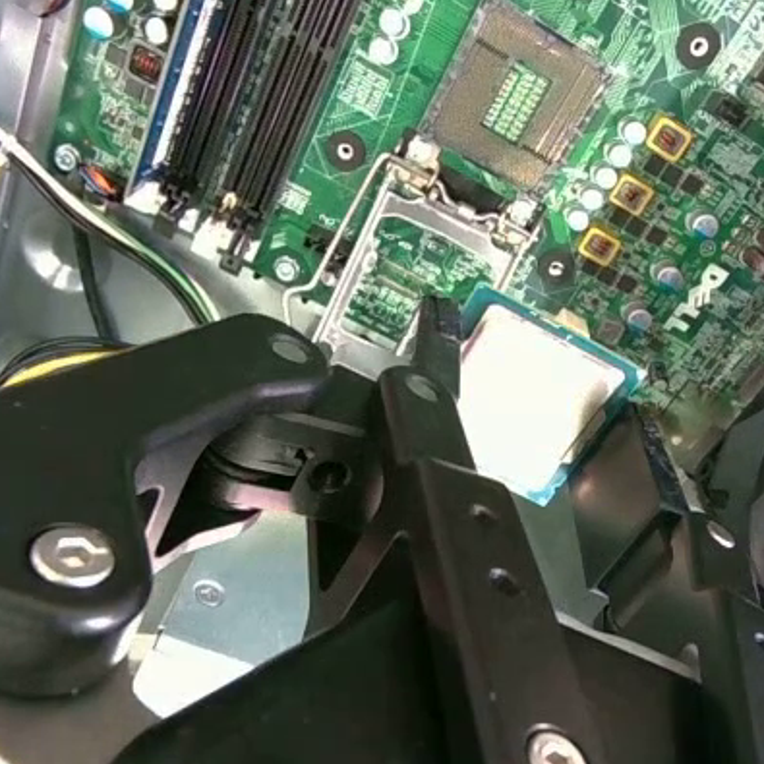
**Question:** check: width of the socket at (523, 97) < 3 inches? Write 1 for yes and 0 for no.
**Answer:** 1

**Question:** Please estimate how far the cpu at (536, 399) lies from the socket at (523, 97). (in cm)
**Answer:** 11.5

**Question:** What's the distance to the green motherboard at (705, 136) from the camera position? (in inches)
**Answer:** 8.9

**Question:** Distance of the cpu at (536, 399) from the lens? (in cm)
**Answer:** 15.0

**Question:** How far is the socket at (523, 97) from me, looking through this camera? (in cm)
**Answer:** 22.0

